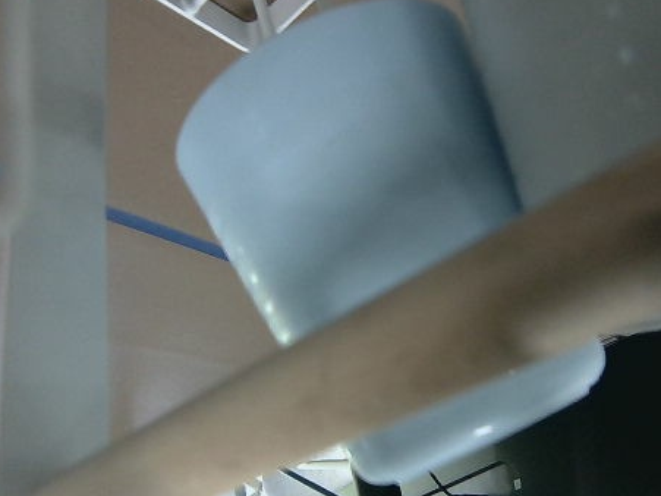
* **farther item, the spot at <393, 338> vs the spot at <437, 134>:** The spot at <437, 134>.
* **farther item, the spot at <173, 90> vs the spot at <331, 291>:** The spot at <173, 90>.
* **farther item, the spot at <647, 388> vs the spot at <651, 38>:** The spot at <647, 388>.
* **the spot at <219, 118> depth (from camera):** 114 millimetres.
